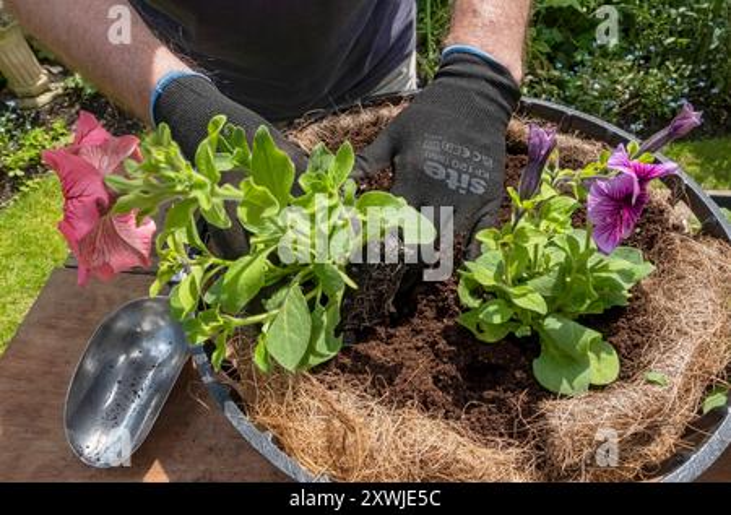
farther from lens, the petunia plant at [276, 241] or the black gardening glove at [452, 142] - The black gardening glove
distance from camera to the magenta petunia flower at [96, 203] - 30.4 inches
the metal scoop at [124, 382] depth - 39.0 inches
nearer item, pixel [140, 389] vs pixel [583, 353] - Pixel [583, 353]
